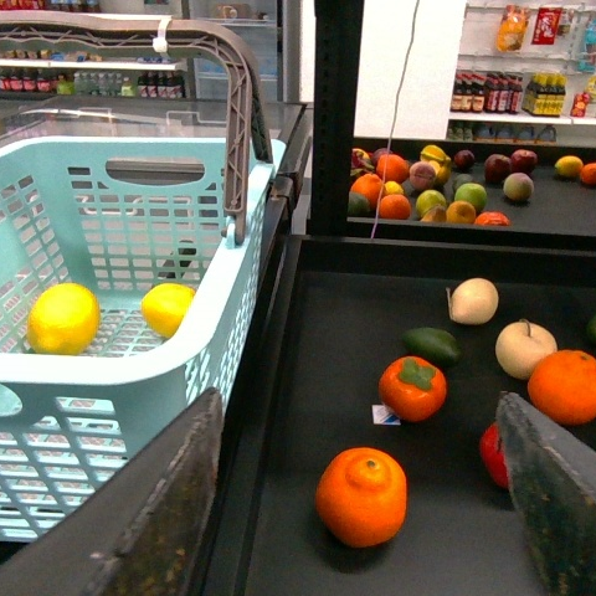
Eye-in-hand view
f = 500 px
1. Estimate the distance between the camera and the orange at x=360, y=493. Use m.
0.456 metres
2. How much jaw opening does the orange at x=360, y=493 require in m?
0.087 metres
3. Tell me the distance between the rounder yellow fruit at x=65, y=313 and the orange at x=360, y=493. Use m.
0.324 metres
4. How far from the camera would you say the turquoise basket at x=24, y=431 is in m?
0.231 metres
